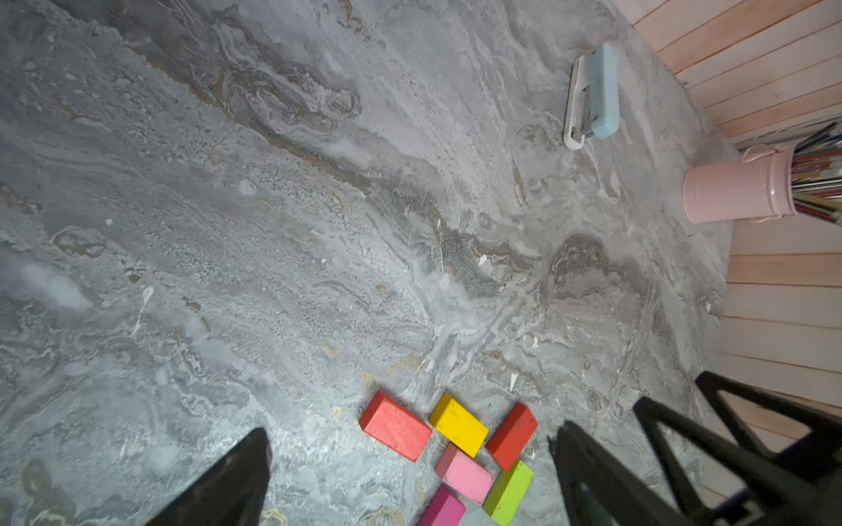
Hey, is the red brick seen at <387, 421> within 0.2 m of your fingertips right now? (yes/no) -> Yes.
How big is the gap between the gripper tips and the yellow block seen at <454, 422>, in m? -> About 0.20 m straight-line.
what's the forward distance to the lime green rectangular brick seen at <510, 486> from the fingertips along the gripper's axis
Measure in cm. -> 11 cm along the approach axis.
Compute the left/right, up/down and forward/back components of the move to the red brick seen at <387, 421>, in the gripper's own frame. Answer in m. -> Measured from the fingertips in the gripper's frame, the red brick seen at <387, 421> lies 0.02 m left, 0.13 m down and 0.10 m forward.
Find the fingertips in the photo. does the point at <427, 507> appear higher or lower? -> In the photo, the point at <427, 507> appears lower than the fingertips.
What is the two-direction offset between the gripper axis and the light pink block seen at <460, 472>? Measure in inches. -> In gripper coordinates, pointing the fingers straight at the light pink block seen at <460, 472> calls for a shift of 2 in right and 8 in down.
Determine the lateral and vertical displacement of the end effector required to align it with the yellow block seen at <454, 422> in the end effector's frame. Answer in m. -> The sideways and vertical offset from the gripper's axis to the yellow block seen at <454, 422> is 0.04 m right and 0.15 m down.
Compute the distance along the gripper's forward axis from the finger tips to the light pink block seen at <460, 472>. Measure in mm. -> Roughly 104 mm ahead of the tips.
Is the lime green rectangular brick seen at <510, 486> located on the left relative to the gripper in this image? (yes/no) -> No.
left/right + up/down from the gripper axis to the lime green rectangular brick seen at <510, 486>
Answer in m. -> It's 0.10 m right and 0.24 m down in the gripper's frame.
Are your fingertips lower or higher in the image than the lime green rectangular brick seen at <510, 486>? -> In the image, the fingertips appear higher than the lime green rectangular brick seen at <510, 486>.
